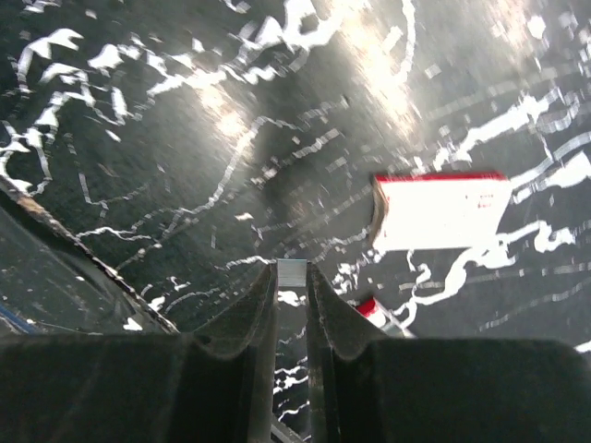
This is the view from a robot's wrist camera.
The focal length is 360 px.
Query: How far does pixel (226, 121) lie from the point of view of this shot?
Result: approx. 17.8 cm
Query: How far does pixel (25, 182) lie from the point of view of this shot?
Result: approx. 19.1 cm
Query: How far does pixel (242, 114) lie from the point of view of this shot?
Result: approx. 17.7 cm
